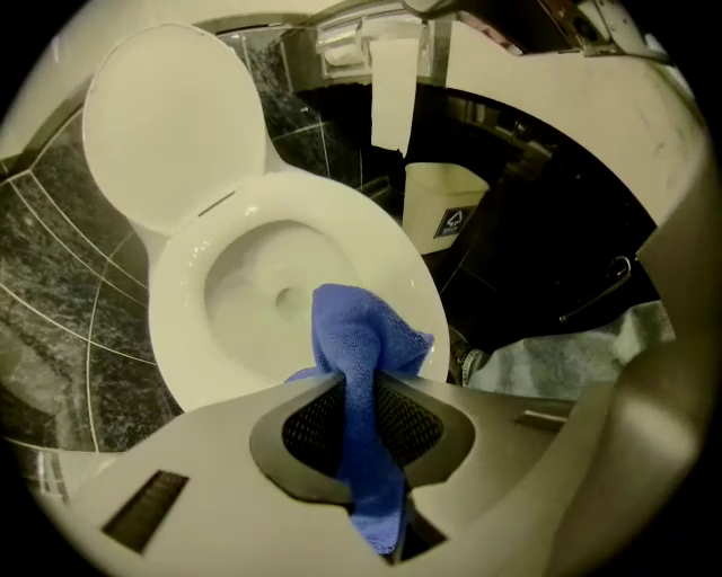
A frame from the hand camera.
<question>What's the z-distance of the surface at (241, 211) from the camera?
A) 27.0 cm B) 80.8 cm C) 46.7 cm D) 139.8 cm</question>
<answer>A)</answer>
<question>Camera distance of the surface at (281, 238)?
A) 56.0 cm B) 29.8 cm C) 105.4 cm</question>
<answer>B)</answer>
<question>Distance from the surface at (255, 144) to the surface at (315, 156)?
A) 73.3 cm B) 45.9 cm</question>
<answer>B)</answer>
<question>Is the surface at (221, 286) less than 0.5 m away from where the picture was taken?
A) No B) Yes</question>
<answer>B)</answer>
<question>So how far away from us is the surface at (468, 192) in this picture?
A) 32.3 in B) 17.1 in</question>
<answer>B)</answer>
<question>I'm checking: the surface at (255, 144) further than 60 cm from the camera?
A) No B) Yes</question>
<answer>A)</answer>
